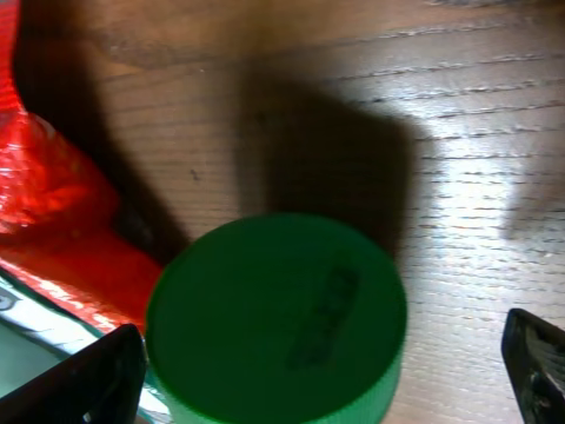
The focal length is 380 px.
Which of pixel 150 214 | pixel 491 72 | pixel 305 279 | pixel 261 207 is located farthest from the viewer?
pixel 150 214

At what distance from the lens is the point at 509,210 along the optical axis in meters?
0.09

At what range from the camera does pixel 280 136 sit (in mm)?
108

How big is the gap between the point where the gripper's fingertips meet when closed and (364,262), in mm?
26

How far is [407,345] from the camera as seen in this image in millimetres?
143

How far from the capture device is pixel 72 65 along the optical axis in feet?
0.40

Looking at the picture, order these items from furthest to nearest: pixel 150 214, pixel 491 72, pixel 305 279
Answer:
pixel 150 214 → pixel 305 279 → pixel 491 72

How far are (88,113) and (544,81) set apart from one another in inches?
5.25

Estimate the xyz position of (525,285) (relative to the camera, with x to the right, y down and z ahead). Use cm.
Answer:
(7.0, 2.1, 10.5)

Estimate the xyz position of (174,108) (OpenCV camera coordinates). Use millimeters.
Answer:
(-32, -31, 117)

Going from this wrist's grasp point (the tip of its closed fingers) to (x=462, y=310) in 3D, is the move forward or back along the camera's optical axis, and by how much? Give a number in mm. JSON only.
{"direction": "forward", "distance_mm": 26}

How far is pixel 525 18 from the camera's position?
0.07 m

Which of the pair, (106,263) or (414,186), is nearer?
(414,186)

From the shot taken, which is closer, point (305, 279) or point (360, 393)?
point (360, 393)

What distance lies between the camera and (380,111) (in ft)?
0.30

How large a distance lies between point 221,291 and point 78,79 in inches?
3.32

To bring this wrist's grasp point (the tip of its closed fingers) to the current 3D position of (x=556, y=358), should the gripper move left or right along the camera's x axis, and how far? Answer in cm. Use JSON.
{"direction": "right", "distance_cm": 4.9}

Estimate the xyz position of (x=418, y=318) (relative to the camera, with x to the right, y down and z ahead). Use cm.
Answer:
(4.8, 3.8, 13.1)

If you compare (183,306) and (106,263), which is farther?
(106,263)

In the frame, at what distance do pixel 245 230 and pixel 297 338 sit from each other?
37 millimetres

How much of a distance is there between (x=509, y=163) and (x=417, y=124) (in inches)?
0.93

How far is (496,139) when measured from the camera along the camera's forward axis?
84 millimetres

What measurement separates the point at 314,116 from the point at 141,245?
96 mm

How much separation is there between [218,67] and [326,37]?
3.2 cm

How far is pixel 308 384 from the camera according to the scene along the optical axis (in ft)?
0.26

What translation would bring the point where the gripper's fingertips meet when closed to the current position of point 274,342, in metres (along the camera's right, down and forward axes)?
(-0.009, -0.005, -0.008)

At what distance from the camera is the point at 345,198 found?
11.2 centimetres
